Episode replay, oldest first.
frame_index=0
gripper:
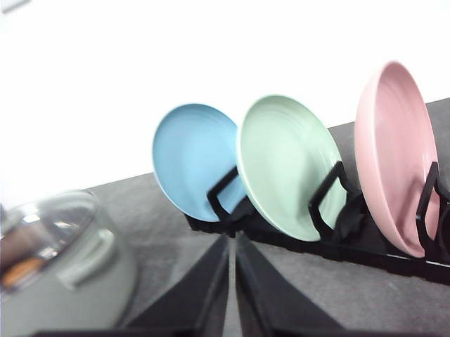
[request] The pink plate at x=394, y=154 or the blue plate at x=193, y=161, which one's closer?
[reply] The pink plate.
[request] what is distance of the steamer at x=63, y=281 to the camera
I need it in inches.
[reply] Approximately 13.1 inches.
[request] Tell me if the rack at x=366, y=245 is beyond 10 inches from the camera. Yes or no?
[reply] Yes.
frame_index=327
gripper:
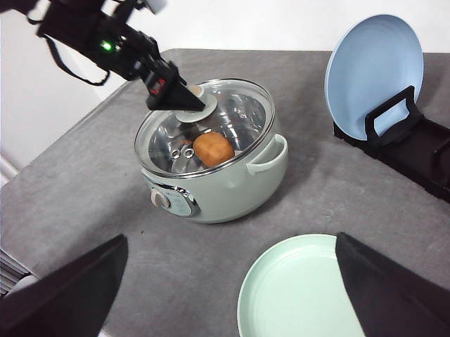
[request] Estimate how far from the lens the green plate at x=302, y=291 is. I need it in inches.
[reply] Approximately 16.6 inches.
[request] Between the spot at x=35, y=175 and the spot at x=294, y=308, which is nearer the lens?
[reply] The spot at x=294, y=308.
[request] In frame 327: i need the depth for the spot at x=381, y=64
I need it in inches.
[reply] Approximately 21.3 inches.
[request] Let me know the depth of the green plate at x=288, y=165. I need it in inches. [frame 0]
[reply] Approximately 17.5 inches.
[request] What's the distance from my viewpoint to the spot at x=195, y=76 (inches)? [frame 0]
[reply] Approximately 29.0 inches.
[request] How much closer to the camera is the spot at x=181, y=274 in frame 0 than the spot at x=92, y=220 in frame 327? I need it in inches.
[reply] 7.2 inches.
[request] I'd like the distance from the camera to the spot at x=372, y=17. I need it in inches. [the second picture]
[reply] Approximately 19.2 inches.
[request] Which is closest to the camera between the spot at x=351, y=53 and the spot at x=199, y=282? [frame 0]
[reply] The spot at x=199, y=282.
